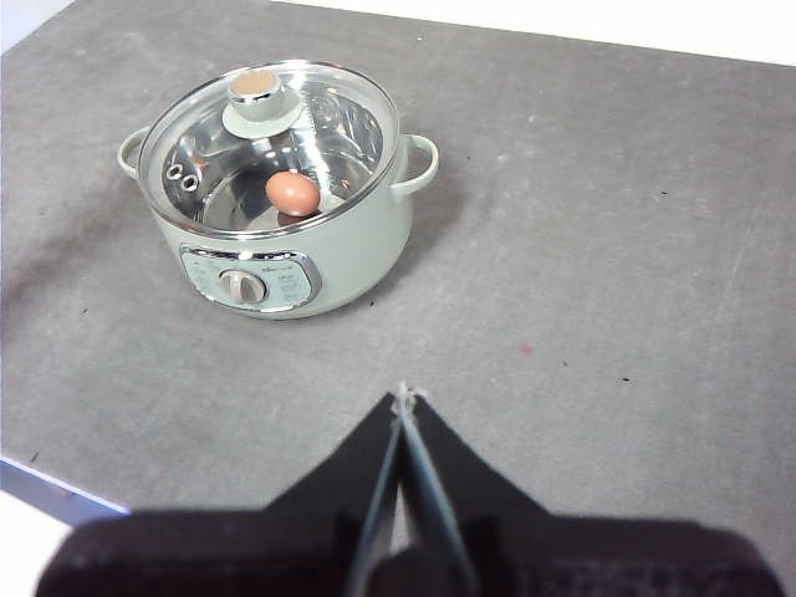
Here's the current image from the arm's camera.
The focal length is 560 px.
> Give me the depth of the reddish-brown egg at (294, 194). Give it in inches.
It's about 20.5 inches away.
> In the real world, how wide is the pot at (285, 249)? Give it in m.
Something like 0.233 meters.
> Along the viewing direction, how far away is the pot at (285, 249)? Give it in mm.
Around 456 millimeters.
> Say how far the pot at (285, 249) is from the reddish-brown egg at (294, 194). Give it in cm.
Around 8.5 centimeters.
